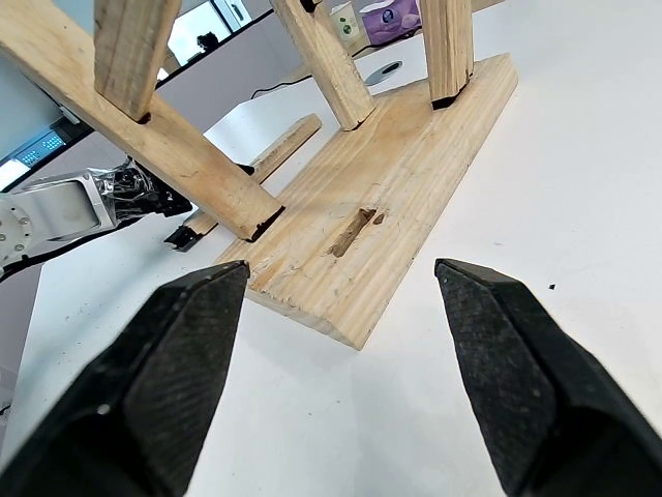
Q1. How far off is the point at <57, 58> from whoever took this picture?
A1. About 6.8 inches from the camera.

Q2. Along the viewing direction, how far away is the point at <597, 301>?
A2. It's about 4.4 inches away.

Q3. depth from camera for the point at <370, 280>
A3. The depth is 6.2 inches.

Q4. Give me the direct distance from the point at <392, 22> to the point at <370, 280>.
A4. They're about 27.5 inches apart.

